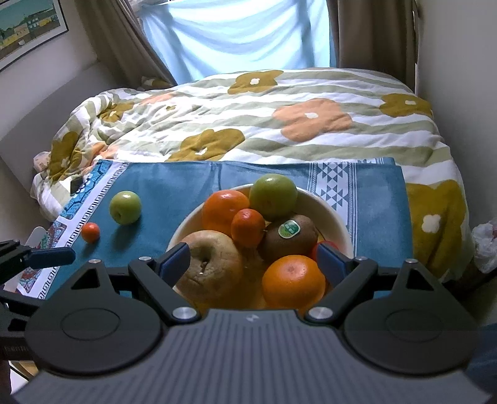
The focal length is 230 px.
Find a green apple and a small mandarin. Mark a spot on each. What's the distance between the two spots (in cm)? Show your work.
Green apple: at (273, 196), depth ≈ 24.2 cm
Small mandarin: at (248, 227), depth ≈ 21.9 cm
Gap in the image plane ≈ 3.9 cm
Depth gap = 24.2 - 21.9 = 2.3 cm
Distance = √(gap in the image plane² + depth gap²) = √(3.9² + 2.3²) = 4.5 cm
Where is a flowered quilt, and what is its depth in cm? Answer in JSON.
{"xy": [280, 124], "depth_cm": 77.6}
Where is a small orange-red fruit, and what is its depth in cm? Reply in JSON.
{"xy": [91, 232], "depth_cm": 31.5}
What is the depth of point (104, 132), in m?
1.034
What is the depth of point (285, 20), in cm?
115.4
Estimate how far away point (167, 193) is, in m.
0.372
